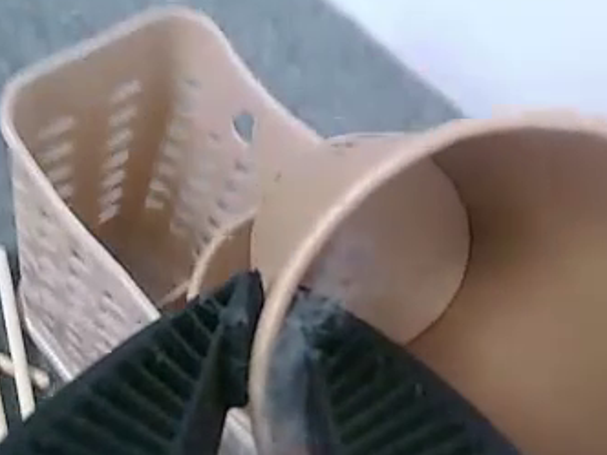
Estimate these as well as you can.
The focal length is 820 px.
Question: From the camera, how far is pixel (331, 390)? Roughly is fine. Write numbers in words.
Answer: Four inches

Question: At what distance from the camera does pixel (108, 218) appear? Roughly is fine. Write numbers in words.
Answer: Sixteen inches

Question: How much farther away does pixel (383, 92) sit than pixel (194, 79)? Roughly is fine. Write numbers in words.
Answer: Eight inches

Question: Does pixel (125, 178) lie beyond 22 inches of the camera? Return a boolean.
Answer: False

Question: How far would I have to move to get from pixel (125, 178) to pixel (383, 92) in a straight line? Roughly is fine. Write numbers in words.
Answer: Eight inches

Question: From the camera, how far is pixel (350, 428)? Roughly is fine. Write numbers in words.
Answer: Four inches

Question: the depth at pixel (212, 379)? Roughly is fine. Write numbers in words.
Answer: Four inches

